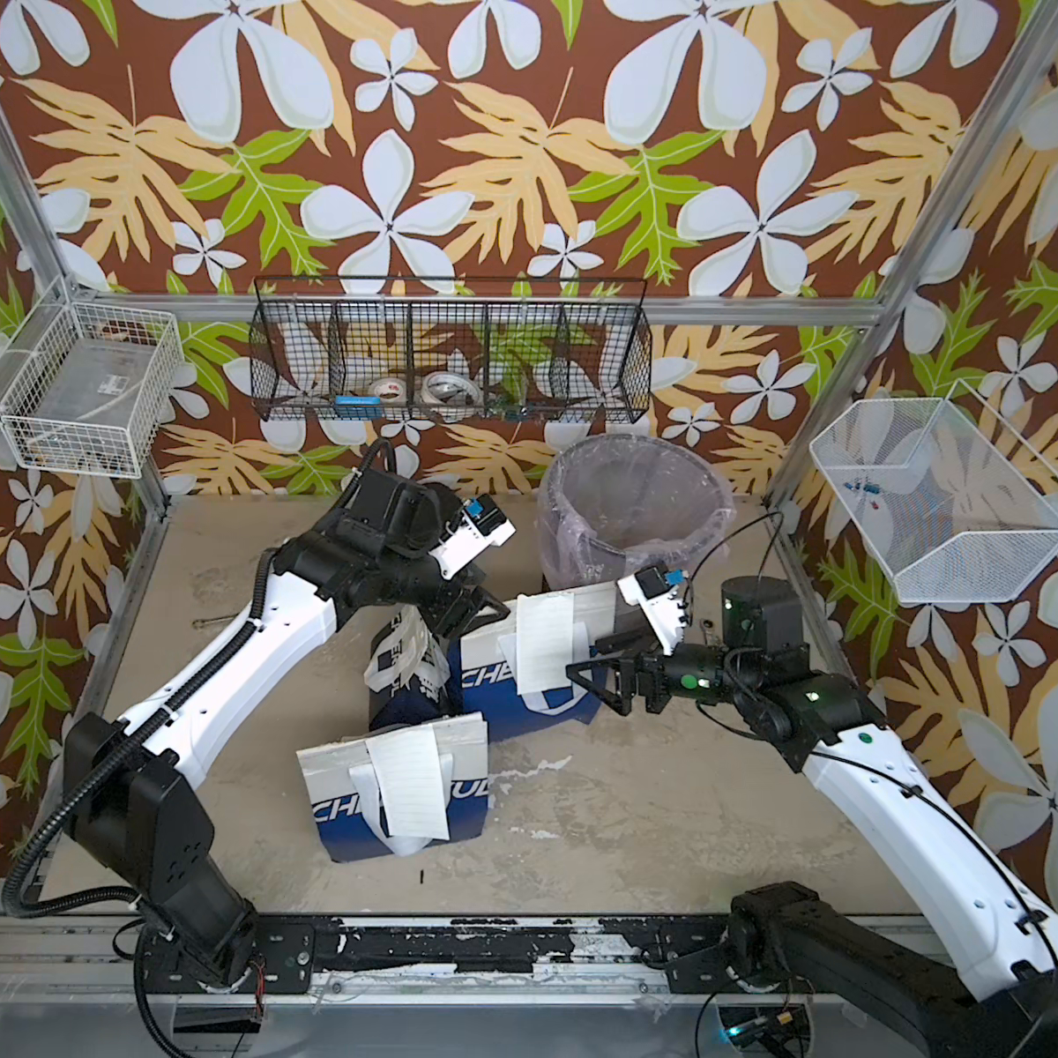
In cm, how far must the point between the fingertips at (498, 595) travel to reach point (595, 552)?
14.6
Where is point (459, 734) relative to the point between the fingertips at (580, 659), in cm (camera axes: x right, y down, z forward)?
-14.1, 6.9, -6.6
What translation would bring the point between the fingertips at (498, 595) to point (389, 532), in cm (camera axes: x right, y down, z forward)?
-11.9, -6.7, -13.8
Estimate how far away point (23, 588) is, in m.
0.868
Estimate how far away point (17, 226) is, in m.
0.844
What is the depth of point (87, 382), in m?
0.876
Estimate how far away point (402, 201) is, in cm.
85.0
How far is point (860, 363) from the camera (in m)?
1.014
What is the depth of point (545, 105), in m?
0.768
